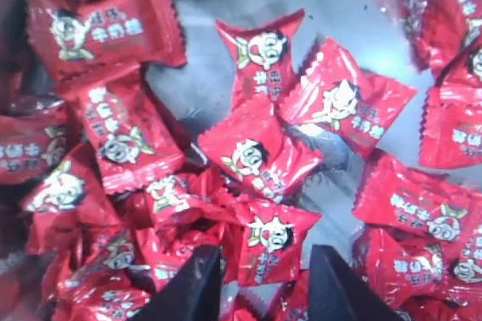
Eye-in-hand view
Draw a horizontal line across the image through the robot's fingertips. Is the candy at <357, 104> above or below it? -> above
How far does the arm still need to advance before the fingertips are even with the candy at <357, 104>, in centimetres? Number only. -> 3.3
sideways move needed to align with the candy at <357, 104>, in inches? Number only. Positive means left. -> -1.2
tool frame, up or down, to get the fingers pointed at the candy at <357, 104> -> up
